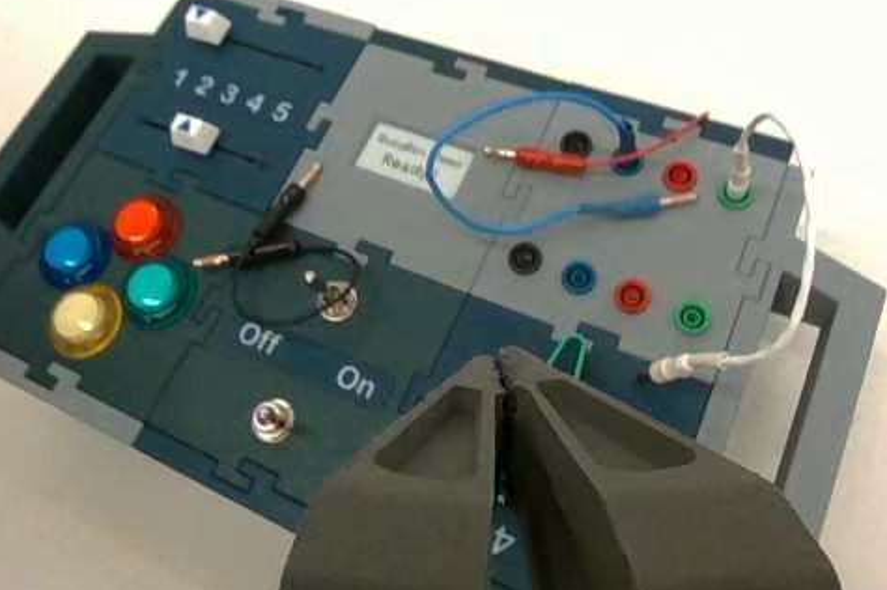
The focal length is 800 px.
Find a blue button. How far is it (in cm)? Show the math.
Pixel: (75, 254)
Endpoints: (42, 256), (109, 256)
Apparent span = 109 - 42 = 67 px
Actual span: about 2.9 cm
Depth = focal length * actual span / apparent span = 800 * 2.9 / 67 = 34.6 cm
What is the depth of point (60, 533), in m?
0.391
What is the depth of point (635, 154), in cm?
32.5
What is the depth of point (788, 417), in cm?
35.9
